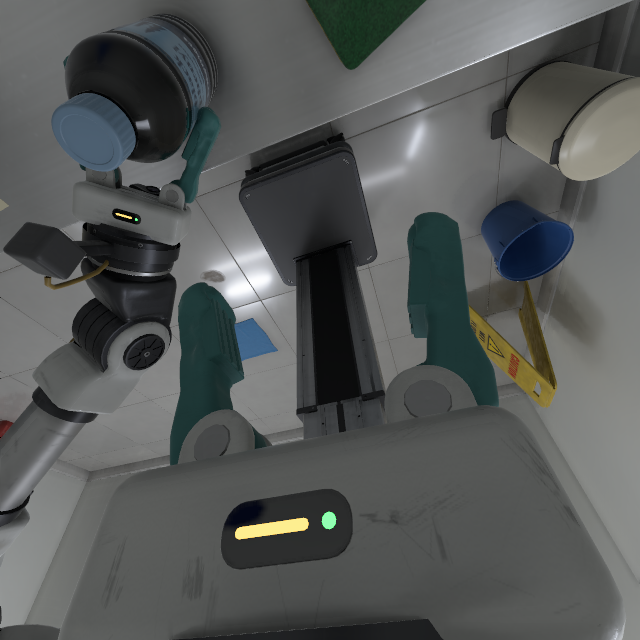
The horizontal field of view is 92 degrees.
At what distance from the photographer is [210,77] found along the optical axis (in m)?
0.25

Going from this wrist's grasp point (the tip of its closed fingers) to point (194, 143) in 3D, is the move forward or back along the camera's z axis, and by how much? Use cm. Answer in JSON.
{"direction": "forward", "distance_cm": 11.0}

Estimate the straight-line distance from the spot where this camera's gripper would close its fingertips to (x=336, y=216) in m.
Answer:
1.04

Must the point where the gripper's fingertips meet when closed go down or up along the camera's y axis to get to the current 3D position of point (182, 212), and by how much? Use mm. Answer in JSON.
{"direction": "up", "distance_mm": 67}

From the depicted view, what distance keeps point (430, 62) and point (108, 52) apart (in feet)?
0.86

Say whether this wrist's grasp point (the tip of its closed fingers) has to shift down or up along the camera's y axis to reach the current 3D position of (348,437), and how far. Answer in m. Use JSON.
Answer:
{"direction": "down", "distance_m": 0.038}

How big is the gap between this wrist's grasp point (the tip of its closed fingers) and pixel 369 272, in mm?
1508

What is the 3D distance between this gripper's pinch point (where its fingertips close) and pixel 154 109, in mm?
147

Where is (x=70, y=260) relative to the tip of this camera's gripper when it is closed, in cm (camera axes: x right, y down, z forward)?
(-14.5, -1.6, 6.2)

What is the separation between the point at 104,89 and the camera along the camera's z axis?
0.533ft

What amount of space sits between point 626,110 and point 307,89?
98.6 cm

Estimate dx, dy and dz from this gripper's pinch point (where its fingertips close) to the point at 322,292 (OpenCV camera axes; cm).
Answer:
(1.1, -7.3, 90.9)

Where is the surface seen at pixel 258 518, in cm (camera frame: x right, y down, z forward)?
(-0.9, 2.8, 4.4)

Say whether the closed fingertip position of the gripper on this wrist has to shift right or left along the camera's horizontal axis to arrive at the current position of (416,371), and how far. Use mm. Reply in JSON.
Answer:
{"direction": "right", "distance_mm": 24}

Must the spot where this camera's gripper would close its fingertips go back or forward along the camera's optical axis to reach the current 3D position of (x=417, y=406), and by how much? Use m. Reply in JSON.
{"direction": "back", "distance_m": 0.058}

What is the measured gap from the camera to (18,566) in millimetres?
2501

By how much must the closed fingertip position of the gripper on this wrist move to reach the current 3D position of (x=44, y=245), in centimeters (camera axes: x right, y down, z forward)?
(-14.8, -2.2, 4.7)

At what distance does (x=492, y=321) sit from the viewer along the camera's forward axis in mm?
1913

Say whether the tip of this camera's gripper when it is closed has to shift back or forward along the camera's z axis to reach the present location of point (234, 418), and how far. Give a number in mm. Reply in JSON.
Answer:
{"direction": "back", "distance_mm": 46}

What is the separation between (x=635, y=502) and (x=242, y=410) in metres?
2.36
